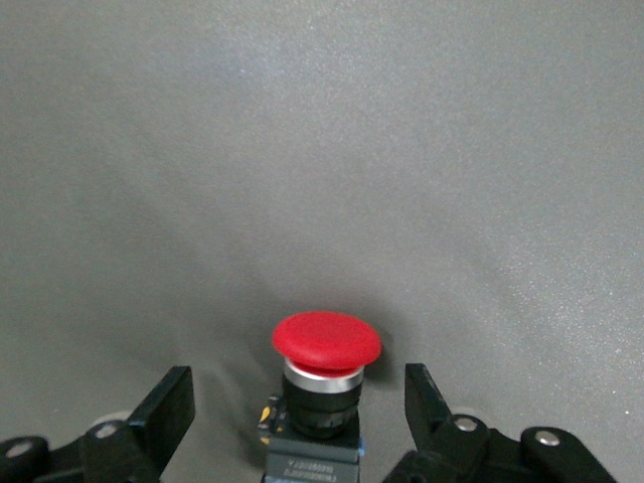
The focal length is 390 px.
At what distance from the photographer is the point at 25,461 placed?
94 millimetres

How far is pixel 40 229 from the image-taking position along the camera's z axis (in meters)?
0.162

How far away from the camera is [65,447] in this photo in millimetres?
108

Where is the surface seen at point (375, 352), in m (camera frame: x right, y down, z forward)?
(0.018, 0.037, 0.135)

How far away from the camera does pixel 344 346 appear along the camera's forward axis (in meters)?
0.130

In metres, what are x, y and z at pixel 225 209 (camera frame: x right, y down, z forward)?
(-0.040, -0.014, 0.157)

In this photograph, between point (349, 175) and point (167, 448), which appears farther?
point (349, 175)

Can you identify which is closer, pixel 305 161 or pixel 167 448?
pixel 167 448

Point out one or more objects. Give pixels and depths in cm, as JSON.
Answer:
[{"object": "red button", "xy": [324, 377], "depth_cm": 12.8}]

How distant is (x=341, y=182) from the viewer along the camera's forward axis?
15.3 cm

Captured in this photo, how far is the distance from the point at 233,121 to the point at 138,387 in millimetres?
120

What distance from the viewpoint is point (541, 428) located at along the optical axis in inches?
4.03

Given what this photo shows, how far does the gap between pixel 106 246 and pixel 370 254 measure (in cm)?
10.9

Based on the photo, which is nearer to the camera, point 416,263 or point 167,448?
point 167,448

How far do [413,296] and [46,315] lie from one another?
0.510 feet

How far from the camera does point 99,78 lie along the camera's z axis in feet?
0.504

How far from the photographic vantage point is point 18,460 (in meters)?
0.094
